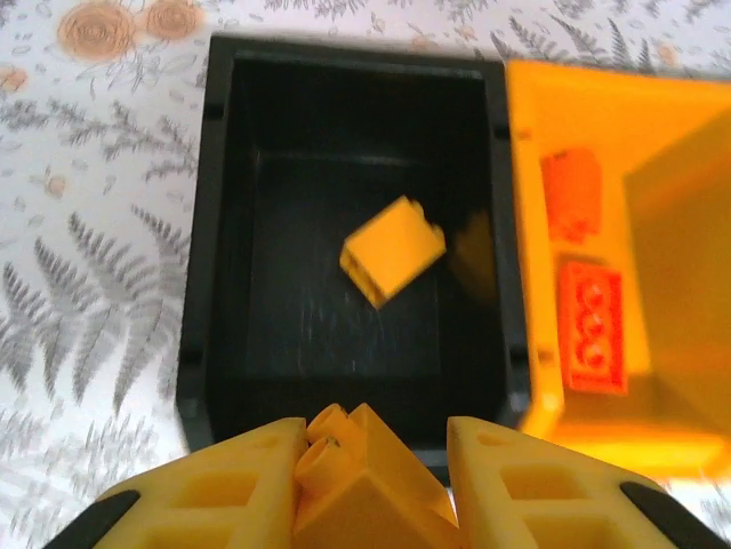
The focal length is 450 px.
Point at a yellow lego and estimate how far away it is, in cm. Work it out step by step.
Pixel: (396, 245)
Opposite edges: (354, 280), (425, 220)
Size in pixels = √((425 − 354)² + (280 − 220)²) = 93 px
Physical size ≈ 4.6 cm
Distance from the camera = focal length × physical size / size in pixels = 450 × 4.6 / 93 = 22.3 cm
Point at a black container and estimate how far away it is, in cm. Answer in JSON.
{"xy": [318, 134], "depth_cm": 22.6}
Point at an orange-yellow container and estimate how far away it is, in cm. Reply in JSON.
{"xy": [656, 132], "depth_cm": 22.0}
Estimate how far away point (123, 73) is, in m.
0.25
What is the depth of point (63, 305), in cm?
21.5
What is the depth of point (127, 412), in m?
0.21
